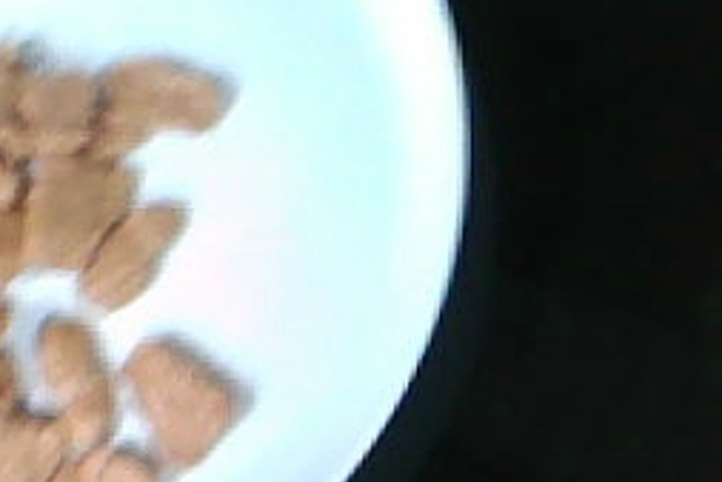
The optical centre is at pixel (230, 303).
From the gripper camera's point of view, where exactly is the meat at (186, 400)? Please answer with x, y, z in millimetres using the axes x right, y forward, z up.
(-8, 258, -18)
